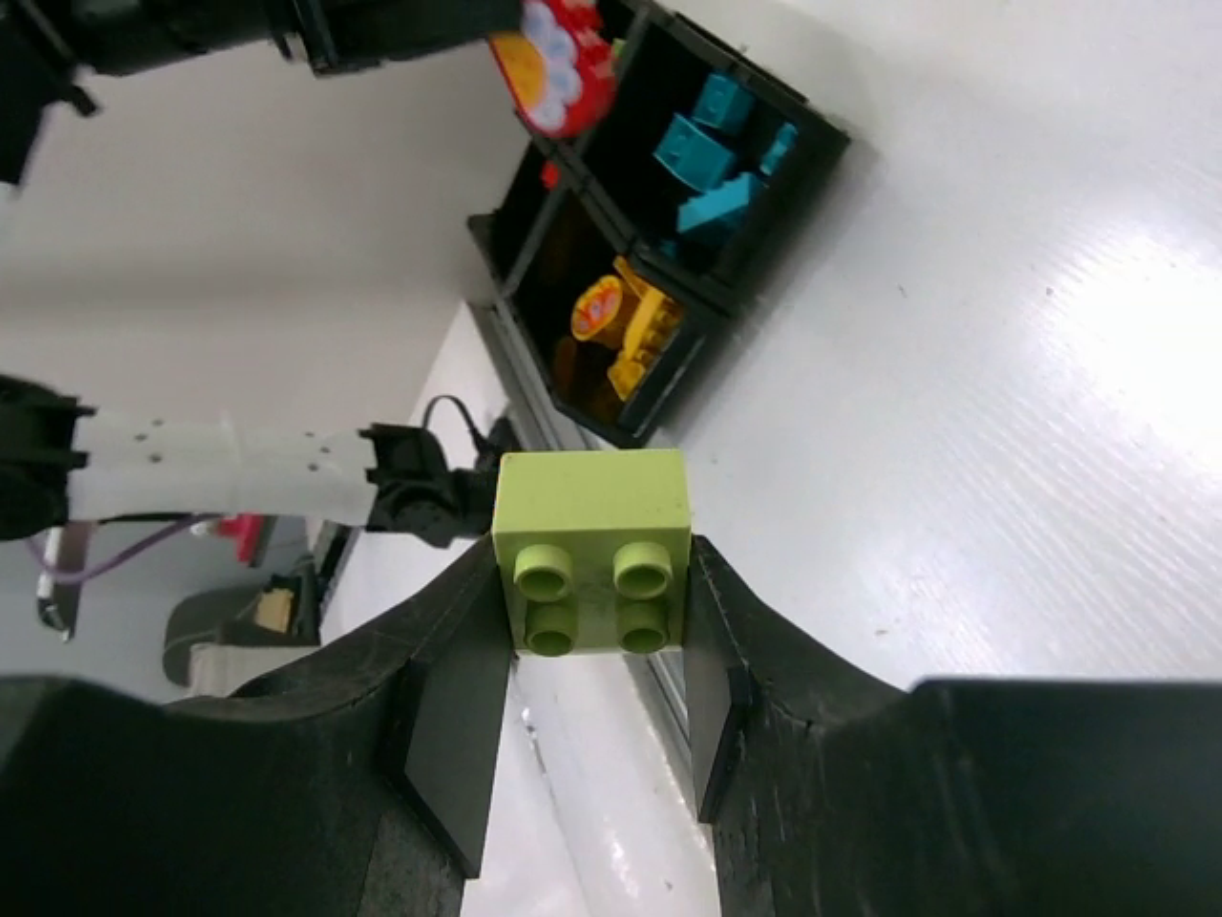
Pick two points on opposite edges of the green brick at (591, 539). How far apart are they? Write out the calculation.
True span: about 3.7 cm
Endpoints: (591, 451), (591, 652)
Span in the image = 652 - 451 = 201 px
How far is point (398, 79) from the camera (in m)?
0.678
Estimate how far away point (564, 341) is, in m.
0.589
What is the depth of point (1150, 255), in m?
0.303
